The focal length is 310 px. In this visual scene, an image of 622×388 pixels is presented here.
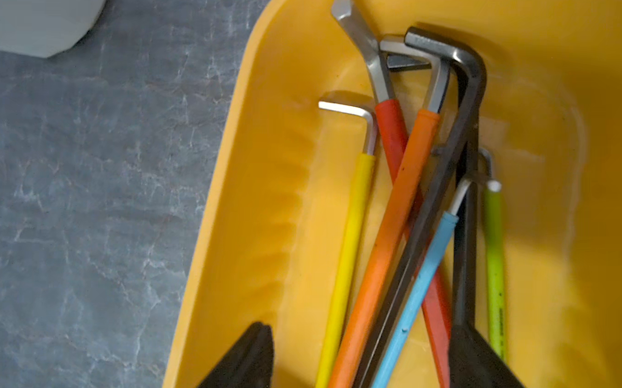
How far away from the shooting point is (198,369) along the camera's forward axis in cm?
13.5

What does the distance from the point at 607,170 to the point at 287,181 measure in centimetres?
14.6

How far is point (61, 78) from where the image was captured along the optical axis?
26.1cm

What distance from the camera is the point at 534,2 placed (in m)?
0.100

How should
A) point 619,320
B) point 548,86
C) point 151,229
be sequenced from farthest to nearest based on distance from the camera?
point 151,229 > point 548,86 > point 619,320

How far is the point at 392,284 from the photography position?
0.138 metres

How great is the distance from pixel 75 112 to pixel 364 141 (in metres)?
0.222

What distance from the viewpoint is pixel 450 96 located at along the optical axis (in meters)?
0.145

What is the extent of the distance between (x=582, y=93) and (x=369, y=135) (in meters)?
0.101

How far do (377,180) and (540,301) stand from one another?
0.308 feet

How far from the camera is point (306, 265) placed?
176 mm

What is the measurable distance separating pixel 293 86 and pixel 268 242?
71 millimetres

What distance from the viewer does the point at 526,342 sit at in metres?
0.136

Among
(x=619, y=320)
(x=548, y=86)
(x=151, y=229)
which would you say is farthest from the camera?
(x=151, y=229)

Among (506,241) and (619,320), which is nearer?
(619,320)

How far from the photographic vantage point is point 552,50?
0.116 meters

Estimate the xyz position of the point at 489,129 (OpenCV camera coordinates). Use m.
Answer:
(0.090, -0.030, 0.143)

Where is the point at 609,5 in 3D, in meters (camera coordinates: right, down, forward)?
(0.101, -0.060, 0.087)

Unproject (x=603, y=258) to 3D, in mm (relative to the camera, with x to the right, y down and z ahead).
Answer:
(120, 25, 113)

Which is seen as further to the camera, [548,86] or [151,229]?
[151,229]

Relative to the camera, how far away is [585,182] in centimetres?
12.6

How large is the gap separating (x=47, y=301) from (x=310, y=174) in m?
0.213

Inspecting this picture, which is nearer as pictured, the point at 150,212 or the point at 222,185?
the point at 222,185
